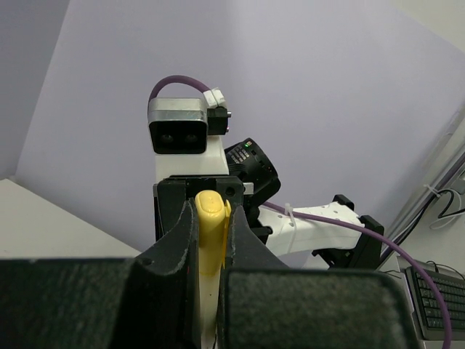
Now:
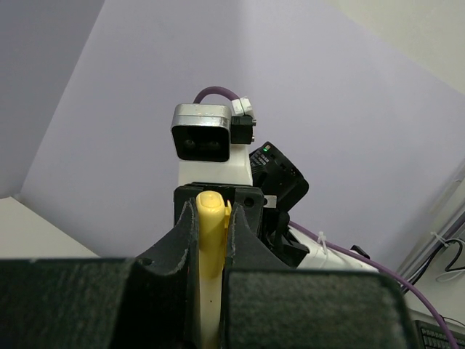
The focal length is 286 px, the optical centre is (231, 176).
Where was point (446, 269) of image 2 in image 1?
[439, 216]
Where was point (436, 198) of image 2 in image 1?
[428, 151]
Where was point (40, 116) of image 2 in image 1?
[26, 94]
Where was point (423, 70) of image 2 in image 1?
[416, 22]
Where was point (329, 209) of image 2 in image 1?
[326, 169]
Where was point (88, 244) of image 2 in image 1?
[89, 220]
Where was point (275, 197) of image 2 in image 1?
moved
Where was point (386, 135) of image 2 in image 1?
[380, 92]
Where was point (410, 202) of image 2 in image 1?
[403, 157]
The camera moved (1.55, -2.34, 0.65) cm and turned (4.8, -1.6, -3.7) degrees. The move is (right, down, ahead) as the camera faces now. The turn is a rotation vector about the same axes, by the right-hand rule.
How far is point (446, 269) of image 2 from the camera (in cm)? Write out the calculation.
Match in image 1: (439, 216)
Lens distortion: small
With the camera's turn undone = (439, 216) rotated by (-4.8, 1.6, 3.7) degrees = (451, 256)
Disparity in y = 256 - 269 = -13 px
Pixels from centre = 256 - 176 = 80 px
Depth = (focal length × move down - pixels from centre × move ahead) / disparity = (286 × (-2.34) - 80 × 0.65) / (-13) = (-669.24 - 52) / (-13) = -721.24 / (-13) = 55.5 cm
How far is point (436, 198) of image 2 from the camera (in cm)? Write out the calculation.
Match in image 1: (428, 151)
Lens distortion: small
With the camera's turn undone = (428, 151) rotated by (-4.8, 1.6, 3.7) degrees = (440, 188)
Disparity in y = 188 - 198 = -10 px
Pixels from centre = 188 - 176 = 12 px
Depth = (focal length × move down - pixels from centre × move ahead) / disparity = (286 × (-2.34) - 12 × 0.65) / (-10) = (-669.24 - 7.8) / (-10) = -677.04 / (-10) = 67.7 cm
